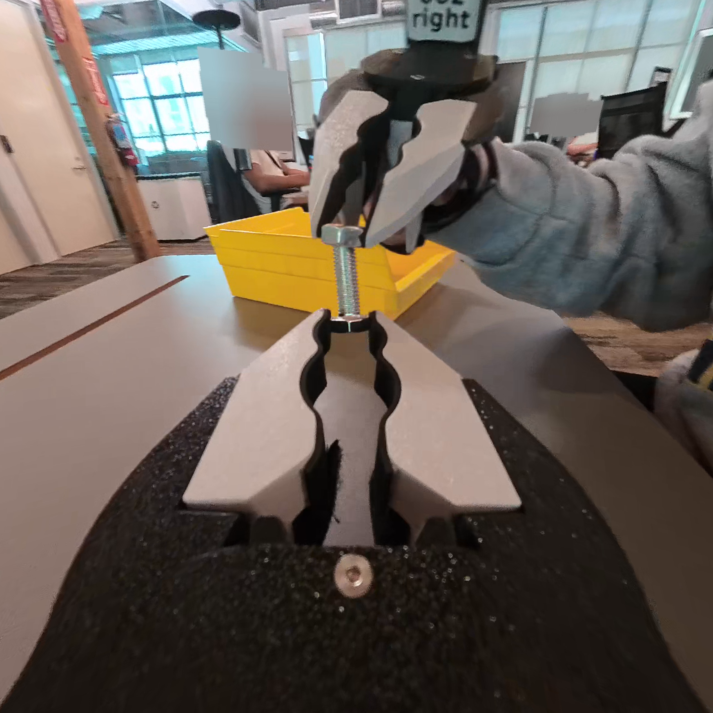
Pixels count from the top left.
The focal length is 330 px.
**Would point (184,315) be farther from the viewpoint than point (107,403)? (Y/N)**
Y

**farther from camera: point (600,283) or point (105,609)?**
Probably point (600,283).

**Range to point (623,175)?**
The camera is 25.3 cm from point (623,175).

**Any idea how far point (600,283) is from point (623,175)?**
Close to 8.2 cm.

